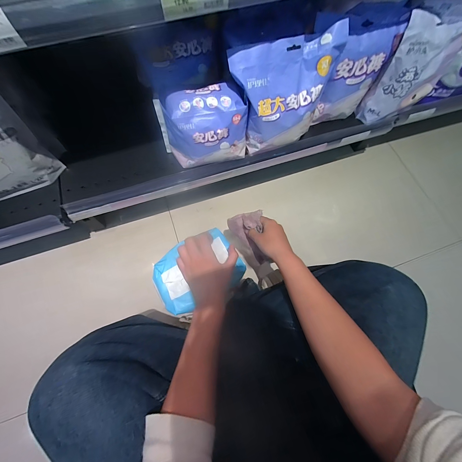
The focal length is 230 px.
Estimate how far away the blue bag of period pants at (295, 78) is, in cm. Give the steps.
Opposite edges: (228, 68), (347, 36)
True size: about 25.9 cm
Size in pixels = sqrt((347 - 228)^2 + (68 - 36)^2) = 123 px
Distance from the camera = focal length * true size / size in pixels = 230 * 25.9 / 123 = 48.4 cm
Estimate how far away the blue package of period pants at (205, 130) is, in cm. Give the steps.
Opposite edges: (166, 130), (248, 114)
True size: about 17.6 cm
Size in pixels = sqrt((248 - 166)^2 + (130 - 114)^2) = 84 px
Distance from the camera = focal length * true size / size in pixels = 230 * 17.6 / 84 = 48.2 cm
